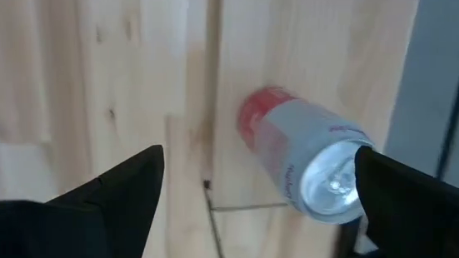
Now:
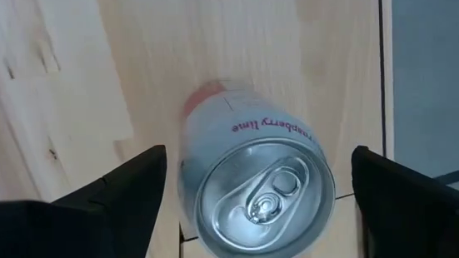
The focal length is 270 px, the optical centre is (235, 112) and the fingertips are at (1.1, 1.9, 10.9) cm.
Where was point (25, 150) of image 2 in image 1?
[89, 104]
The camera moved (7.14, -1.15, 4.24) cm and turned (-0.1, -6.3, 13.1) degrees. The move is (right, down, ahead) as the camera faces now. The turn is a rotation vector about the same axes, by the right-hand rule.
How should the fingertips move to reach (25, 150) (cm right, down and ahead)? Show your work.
Match in image 1: (89, 104)
Lens distortion: small
With the camera's turn undone = (89, 104) rotated by (0.1, 6.3, -13.1) degrees = (127, 132)
Parallax in x = 127 - 25 = 102 px
Pixels from centre = 127 - 235 = -108 px
Depth = (focal length × move right - pixels from centre × move ahead) / parallax = (270 × 7.14 - (-108) × 4.24) / 102 = (1927.8 - (-457.92)) / 102 = 2385.72 / 102 = 23.4 cm
Right of the camera ≈ -18.4 cm
Down from the camera ≈ 3.3 cm
Offset = (right, down, depth) - fingertips = (-18.4, 3.3, 23.4) - (1.1, 1.9, 10.9) = (-19.5, 1.4, 12.5) cm
Would the fingertips close on that exact spot? no
